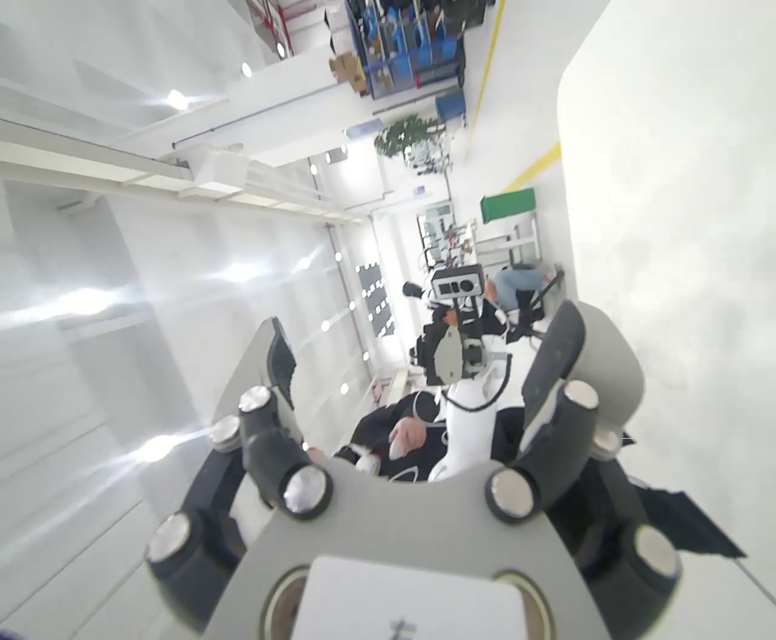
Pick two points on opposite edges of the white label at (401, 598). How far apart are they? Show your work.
Real span ≈ 3.6 cm
Opposite edges: (303, 598), (521, 598)
Span in the image = 521 - 303 = 218 px
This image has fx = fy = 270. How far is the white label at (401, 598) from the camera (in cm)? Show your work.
Depth = focal length × real span / span in the image = 270 × 3.6 / 218 = 4.5 cm
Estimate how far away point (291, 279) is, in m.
5.982
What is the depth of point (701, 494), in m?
0.296
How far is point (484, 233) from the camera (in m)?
4.242
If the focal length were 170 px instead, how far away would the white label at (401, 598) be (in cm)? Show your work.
Depth = focal length × real span / span in the image = 170 × 3.6 / 218 = 2.8 cm
